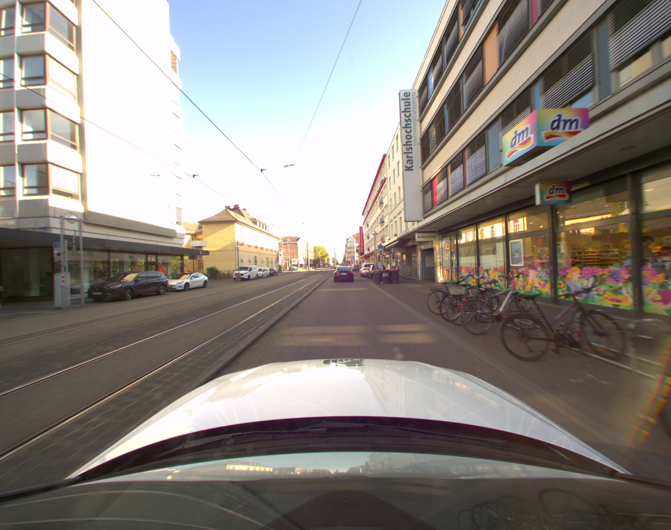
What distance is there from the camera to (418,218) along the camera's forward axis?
19038 mm

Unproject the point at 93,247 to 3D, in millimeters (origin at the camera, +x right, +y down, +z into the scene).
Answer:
(-15292, -1011, 15580)

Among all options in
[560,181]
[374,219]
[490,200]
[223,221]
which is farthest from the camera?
[374,219]

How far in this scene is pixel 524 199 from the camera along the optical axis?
27.6 ft

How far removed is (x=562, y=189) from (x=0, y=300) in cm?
2336

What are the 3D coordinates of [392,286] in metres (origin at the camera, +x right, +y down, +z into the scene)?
(3.33, 1.46, 16.00)

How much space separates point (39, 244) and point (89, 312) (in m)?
6.95

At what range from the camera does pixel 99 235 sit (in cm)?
1762

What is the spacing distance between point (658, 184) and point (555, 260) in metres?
2.60

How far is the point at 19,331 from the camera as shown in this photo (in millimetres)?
7228

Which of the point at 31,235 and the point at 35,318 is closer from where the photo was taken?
the point at 35,318

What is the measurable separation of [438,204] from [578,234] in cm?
799

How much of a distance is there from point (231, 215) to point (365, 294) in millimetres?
35036

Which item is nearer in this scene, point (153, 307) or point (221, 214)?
point (153, 307)

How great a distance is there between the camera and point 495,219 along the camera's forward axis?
10.3m

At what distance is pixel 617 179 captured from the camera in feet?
18.7

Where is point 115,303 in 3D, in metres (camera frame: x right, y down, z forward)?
(-12.10, 2.14, 13.53)

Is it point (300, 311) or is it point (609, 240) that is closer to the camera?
point (300, 311)

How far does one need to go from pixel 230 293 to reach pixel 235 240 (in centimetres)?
2751

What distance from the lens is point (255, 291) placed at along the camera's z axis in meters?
15.0

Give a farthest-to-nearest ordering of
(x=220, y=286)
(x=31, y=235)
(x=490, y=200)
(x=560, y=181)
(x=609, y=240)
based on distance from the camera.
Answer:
(x=220, y=286), (x=609, y=240), (x=31, y=235), (x=490, y=200), (x=560, y=181)

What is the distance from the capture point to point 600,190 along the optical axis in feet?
20.2

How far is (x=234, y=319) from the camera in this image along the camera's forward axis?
7072mm
